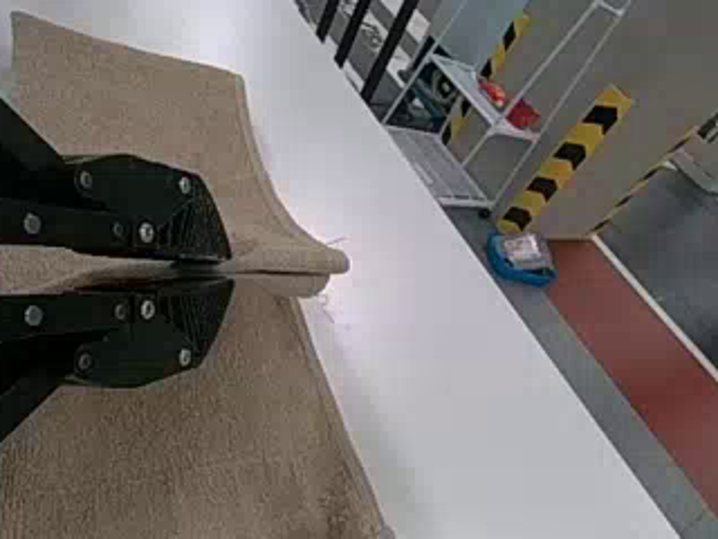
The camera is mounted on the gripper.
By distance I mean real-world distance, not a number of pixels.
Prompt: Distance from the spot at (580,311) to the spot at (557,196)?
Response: Around 0.54 metres.

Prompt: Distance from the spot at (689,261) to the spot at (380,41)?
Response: Around 2.77 metres.

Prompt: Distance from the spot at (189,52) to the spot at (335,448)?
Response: Around 0.45 metres.

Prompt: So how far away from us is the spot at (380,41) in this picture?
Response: Around 3.48 metres.

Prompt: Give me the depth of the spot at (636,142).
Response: Around 2.14 metres.

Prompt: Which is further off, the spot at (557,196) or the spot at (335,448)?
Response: The spot at (557,196).

